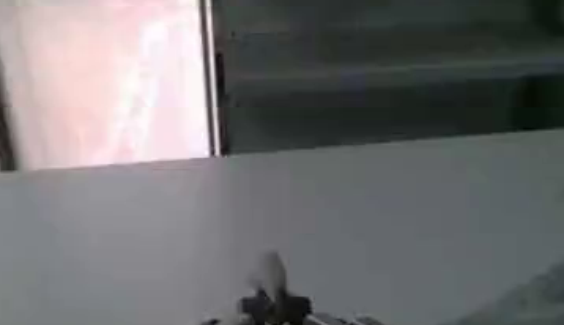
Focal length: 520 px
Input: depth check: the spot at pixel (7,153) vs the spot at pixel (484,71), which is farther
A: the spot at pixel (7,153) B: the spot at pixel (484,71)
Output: A: the spot at pixel (7,153)
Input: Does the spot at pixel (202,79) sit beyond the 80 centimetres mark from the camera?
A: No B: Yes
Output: B: Yes
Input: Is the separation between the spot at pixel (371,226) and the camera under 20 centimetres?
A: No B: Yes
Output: A: No
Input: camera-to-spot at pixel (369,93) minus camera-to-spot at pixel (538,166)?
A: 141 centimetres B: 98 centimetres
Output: B: 98 centimetres
